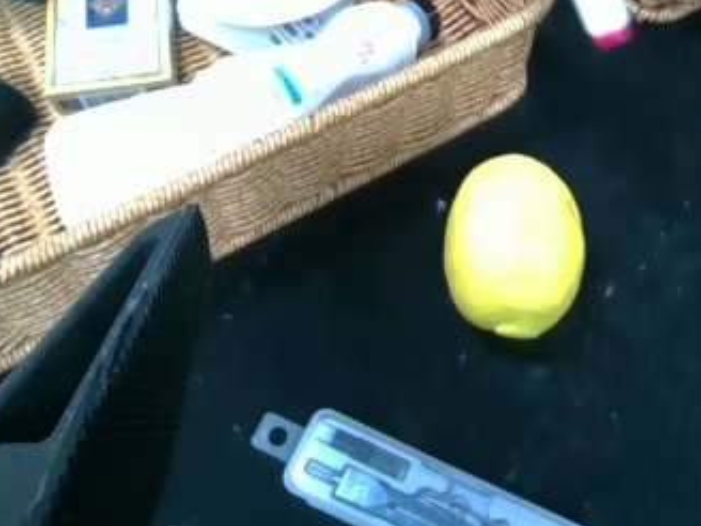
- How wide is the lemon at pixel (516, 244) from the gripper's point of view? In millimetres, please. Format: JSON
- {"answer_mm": 58}
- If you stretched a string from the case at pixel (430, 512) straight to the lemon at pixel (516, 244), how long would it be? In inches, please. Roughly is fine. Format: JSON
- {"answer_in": 4}
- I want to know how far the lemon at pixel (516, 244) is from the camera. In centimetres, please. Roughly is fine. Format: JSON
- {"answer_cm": 28}
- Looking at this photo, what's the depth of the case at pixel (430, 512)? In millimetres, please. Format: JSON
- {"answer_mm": 270}
